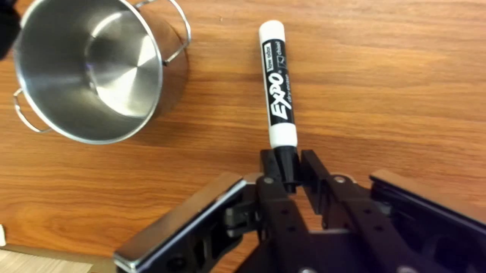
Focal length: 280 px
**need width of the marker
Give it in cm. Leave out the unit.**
1.6

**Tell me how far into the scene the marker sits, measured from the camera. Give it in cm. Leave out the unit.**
17.1

